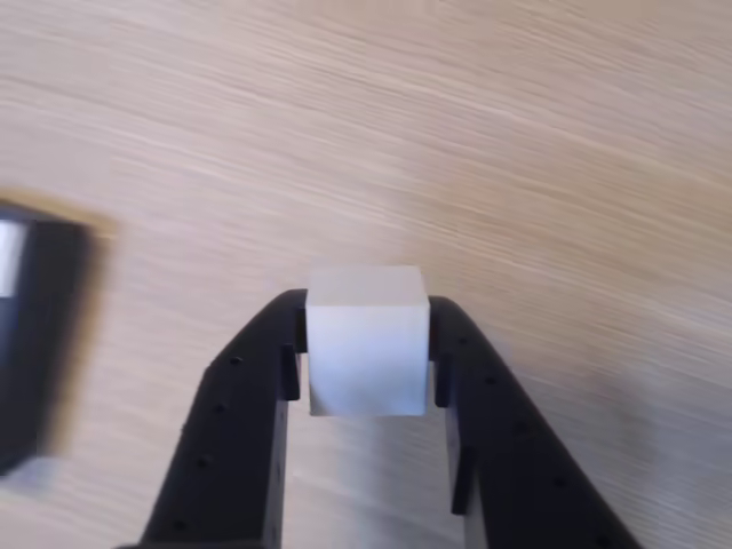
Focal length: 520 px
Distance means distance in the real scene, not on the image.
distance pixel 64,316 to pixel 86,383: 0.027 m
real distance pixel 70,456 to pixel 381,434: 0.126 m
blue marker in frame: Nope
